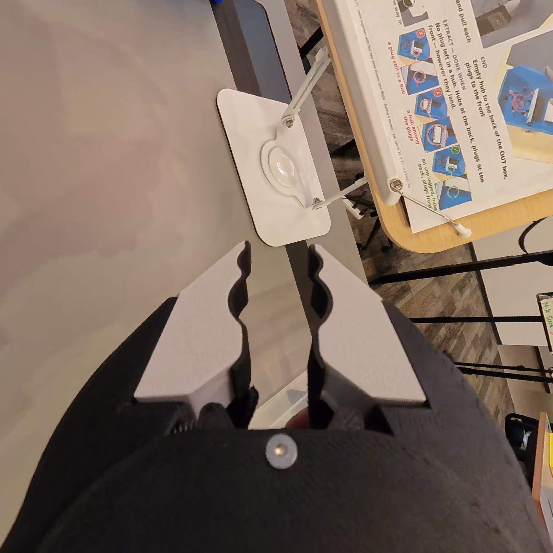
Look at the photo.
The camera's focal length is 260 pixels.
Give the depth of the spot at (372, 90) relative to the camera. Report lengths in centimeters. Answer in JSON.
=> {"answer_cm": 23.3}
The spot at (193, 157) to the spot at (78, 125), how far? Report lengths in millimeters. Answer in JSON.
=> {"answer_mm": 109}
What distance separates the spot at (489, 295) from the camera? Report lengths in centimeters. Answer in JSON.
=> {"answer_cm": 374.7}
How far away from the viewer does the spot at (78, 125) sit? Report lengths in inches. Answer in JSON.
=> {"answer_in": 9.5}
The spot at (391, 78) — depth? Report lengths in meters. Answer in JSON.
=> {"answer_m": 0.243}
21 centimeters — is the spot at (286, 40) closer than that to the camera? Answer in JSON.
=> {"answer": false}
